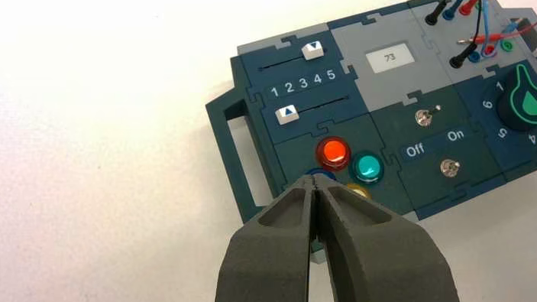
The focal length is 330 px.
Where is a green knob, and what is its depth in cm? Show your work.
Pixel: (522, 104)
Edge pixels: (505, 81), (536, 125)
Size in the image = √((536 - 505)² + (125 - 81)²) = 54 px
Physical size ≈ 5.4 cm
Depth = focal length · physical size / size in the image = 330 · 5.4 / 54 = 33.0 cm
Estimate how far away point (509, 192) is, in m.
0.400
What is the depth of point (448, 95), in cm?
33.6
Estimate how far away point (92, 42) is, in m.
0.414
